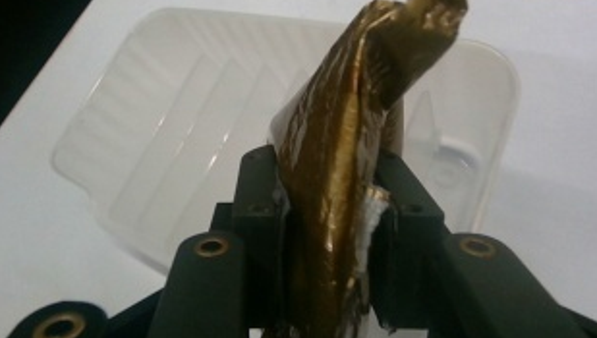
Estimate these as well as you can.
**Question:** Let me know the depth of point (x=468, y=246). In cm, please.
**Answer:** Estimated at 7.5cm.

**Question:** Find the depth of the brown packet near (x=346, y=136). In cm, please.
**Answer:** That's 7.7cm.

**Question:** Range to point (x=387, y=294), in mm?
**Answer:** It's 80mm away.

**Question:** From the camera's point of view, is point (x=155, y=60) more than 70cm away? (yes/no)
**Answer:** no

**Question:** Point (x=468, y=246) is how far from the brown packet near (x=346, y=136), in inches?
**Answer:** Approximately 1.1in.

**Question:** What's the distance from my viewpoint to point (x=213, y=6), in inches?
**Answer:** 15.9in from the camera.

